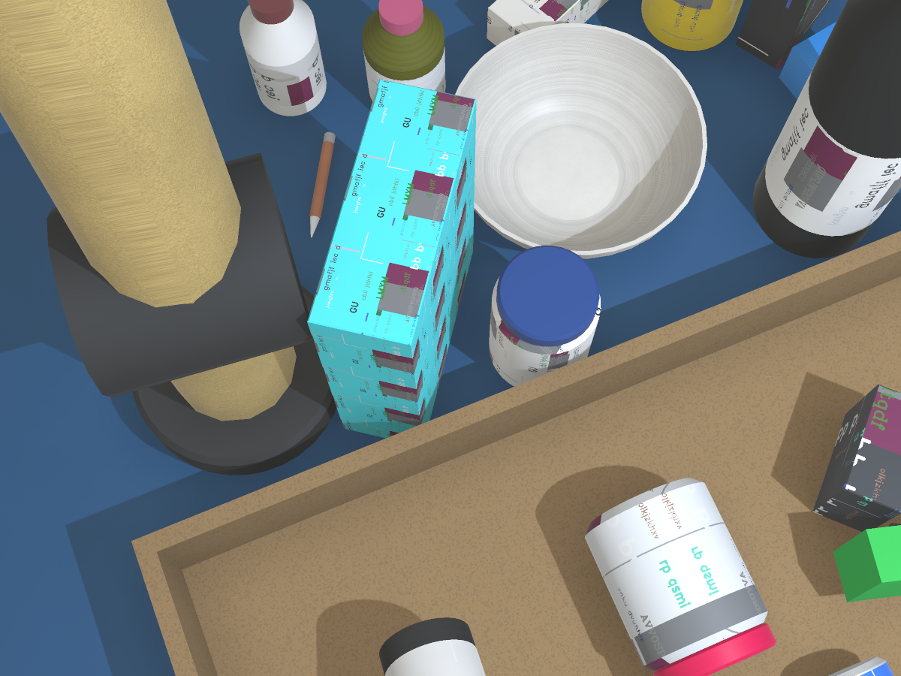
From the lens, the pen seen at (x=321, y=180) is about 0.909 meters away.
Measured in 3D, the distance from the pen seen at (x=321, y=180) to the box seen at (x=398, y=259) is 0.268 meters.
The distance from the camera to the jar seen at (x=679, y=581) is 0.733 meters.
The image puts the box seen at (x=398, y=259) at a depth of 0.661 meters.
